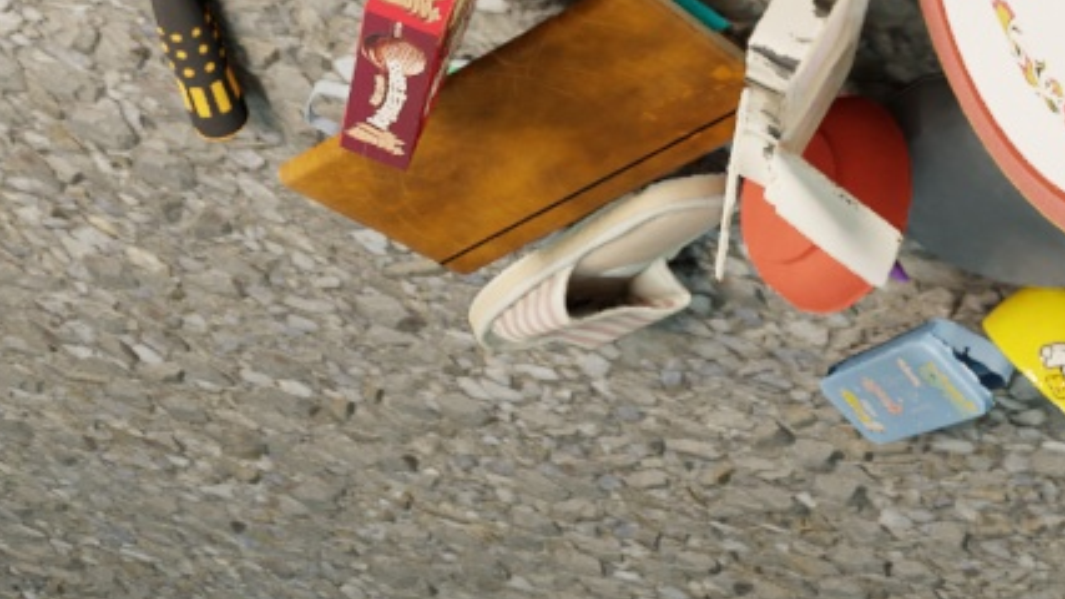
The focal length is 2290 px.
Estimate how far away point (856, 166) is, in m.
1.226
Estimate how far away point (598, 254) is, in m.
1.403
